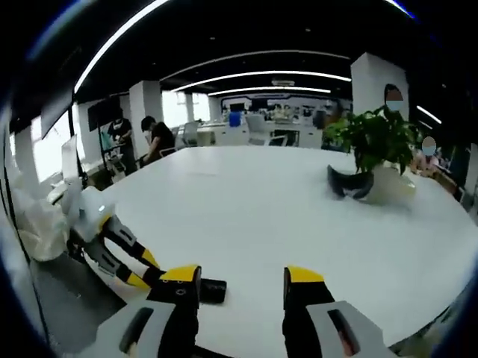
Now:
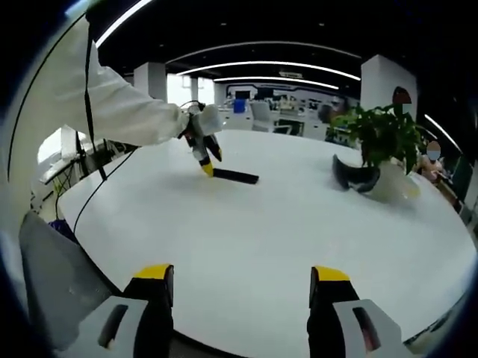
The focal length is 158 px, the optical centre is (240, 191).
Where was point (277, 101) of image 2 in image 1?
[271, 111]
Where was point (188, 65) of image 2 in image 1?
[182, 81]
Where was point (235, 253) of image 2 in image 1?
[237, 268]
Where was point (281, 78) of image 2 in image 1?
[273, 87]
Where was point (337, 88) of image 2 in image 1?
[329, 91]
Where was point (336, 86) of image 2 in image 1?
[328, 89]
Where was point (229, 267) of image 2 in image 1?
[232, 280]
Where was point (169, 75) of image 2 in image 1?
[163, 92]
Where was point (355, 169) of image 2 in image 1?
[349, 176]
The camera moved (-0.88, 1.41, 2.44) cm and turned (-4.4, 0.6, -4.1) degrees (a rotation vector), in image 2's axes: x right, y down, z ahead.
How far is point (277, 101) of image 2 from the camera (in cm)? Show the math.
Match in image 1: (271, 111)
Lens distortion: too large to triangulate
Depth ~ 388.0 cm
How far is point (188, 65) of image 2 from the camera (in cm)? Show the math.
Match in image 1: (182, 81)
Lens distortion: too large to triangulate
Depth ~ 326.7 cm
